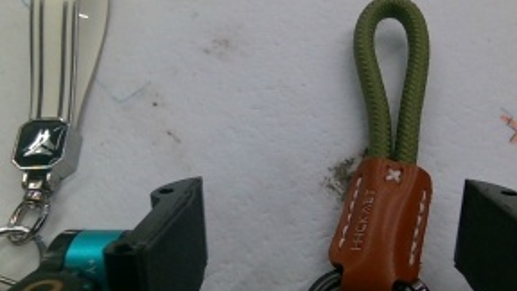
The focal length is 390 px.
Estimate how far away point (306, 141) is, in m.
0.13
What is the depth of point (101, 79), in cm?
14.2
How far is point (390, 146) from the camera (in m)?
0.12
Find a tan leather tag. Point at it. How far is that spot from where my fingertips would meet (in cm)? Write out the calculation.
Where the fingertips would meet: pixel (327, 210), depth ≈ 11.4 cm
Tan leather tag: pixel (377, 243), depth ≈ 10.1 cm
Ahead = object depth − fingertip depth = 10.1 − 11.4 = -1.3 cm
Right of the fingertips ≈ 1.2 cm
Down from the fingertips ≈ 0.8 cm
Total distance = √(ahead² + right² + down²) = √((-1.3)² + 1.2² + 0.8²) = 1.9 cm
